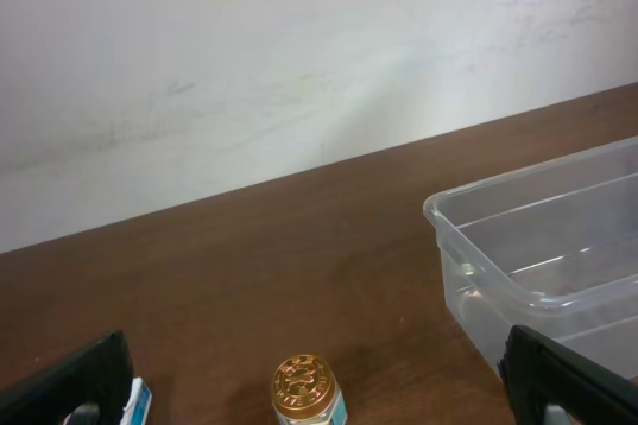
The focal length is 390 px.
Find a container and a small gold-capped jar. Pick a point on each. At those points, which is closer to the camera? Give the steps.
Container: pixel (569, 234), depth ~ 33.8 cm
Small gold-capped jar: pixel (308, 399), depth ~ 21.7 cm
Compare the depths: 21.7 < 33.8
Answer: small gold-capped jar
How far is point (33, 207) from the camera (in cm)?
56.2
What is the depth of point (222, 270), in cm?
43.4
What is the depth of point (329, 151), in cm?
62.8
